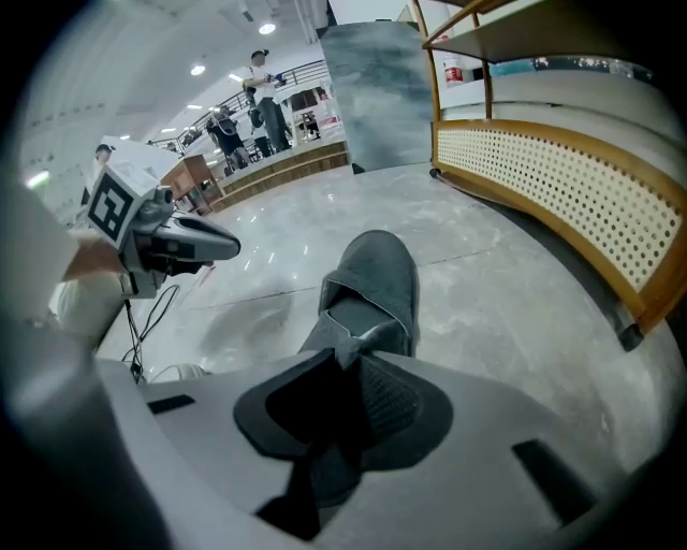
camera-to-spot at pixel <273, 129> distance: 184.4 centimetres.
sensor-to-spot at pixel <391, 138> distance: 68.5 centimetres.
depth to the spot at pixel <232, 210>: 109.4 centimetres.
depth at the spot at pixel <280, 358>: 16.3 centimetres.
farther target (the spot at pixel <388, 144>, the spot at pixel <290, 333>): The spot at pixel <388, 144>.
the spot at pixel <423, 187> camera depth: 46.0 centimetres.
